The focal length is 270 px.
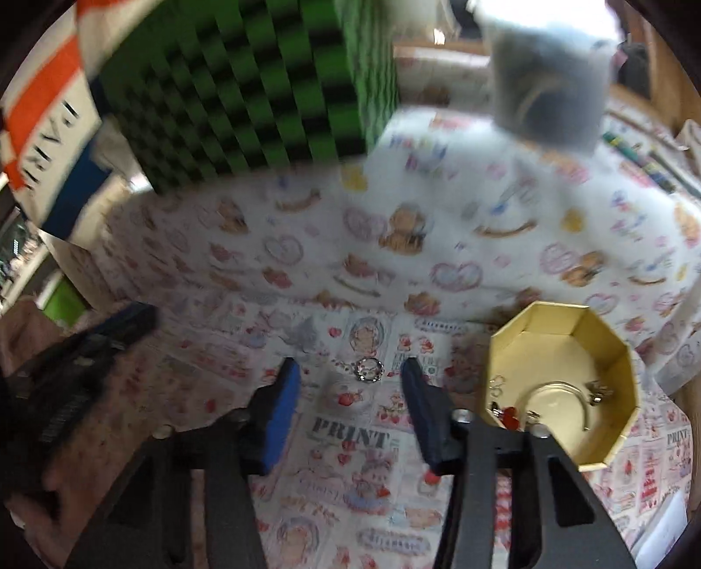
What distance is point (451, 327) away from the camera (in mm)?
204

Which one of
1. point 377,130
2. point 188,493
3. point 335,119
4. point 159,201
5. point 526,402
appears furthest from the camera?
point 159,201

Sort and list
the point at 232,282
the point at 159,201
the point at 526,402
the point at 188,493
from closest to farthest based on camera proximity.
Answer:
the point at 188,493, the point at 526,402, the point at 159,201, the point at 232,282

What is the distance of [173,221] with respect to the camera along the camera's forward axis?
213mm

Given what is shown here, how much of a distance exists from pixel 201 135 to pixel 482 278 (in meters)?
0.199

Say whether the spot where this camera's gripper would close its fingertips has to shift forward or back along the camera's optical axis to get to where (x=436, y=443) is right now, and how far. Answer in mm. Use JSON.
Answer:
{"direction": "back", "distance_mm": 63}

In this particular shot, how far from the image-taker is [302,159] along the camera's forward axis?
118 mm

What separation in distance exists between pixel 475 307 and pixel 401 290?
0.198 ft

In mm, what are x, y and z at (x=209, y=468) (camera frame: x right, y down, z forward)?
(-36, 44, 51)

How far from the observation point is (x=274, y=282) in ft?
0.800

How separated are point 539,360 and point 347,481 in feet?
0.545

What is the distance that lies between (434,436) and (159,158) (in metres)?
0.215

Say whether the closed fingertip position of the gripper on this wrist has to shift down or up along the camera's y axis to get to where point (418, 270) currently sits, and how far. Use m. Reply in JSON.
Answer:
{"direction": "up", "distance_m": 0.053}

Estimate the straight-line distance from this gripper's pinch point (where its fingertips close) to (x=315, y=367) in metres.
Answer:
0.082

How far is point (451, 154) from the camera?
0.115 m

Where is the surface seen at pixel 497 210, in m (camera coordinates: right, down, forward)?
(0.082, -0.048, 0.129)

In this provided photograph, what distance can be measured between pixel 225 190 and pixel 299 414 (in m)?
0.172

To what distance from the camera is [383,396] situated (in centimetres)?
18.0

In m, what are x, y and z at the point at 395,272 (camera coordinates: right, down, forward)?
(0.032, -0.016, 0.191)

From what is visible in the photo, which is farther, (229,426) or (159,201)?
(159,201)

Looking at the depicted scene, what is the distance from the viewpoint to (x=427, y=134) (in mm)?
119

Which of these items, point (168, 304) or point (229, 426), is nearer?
point (229, 426)

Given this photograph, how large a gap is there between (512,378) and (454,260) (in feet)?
0.321

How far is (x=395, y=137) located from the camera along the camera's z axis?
0.123 metres

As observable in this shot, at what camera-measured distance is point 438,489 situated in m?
0.128

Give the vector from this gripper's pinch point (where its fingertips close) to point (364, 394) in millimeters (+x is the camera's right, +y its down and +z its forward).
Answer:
(8, 34, 54)

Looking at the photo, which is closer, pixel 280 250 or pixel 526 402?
pixel 526 402
